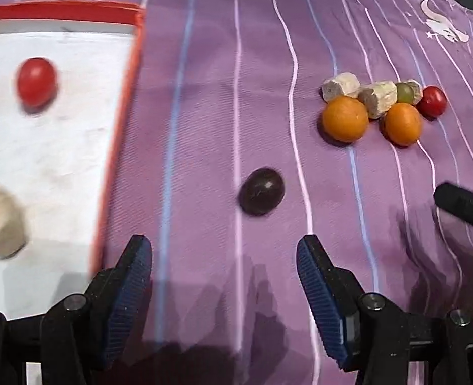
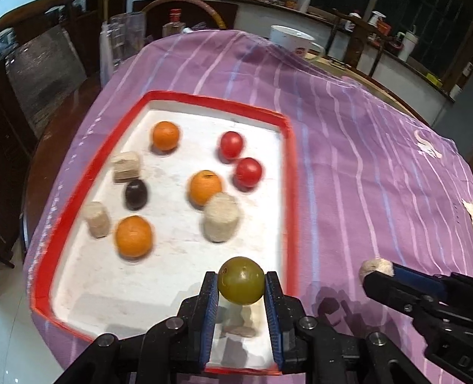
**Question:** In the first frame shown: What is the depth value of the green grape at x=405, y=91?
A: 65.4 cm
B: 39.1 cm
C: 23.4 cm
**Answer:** C: 23.4 cm

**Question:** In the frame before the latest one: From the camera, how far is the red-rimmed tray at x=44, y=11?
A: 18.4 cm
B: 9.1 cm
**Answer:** A: 18.4 cm

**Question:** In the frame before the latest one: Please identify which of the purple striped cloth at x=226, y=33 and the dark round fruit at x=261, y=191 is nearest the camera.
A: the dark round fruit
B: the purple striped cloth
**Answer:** A: the dark round fruit

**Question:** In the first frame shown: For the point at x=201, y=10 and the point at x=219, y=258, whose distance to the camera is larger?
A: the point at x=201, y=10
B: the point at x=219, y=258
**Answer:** A: the point at x=201, y=10

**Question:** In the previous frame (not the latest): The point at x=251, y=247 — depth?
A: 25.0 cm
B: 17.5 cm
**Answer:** B: 17.5 cm

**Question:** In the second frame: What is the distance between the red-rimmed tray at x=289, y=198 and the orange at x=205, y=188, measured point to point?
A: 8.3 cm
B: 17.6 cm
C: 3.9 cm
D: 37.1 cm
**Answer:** A: 8.3 cm

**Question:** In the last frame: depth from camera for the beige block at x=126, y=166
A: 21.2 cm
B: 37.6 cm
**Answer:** A: 21.2 cm

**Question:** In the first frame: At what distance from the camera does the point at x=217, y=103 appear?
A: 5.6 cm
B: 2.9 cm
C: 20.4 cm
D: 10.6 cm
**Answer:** C: 20.4 cm

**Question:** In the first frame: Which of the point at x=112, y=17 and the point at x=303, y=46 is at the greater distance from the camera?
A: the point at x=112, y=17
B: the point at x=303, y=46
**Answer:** B: the point at x=303, y=46

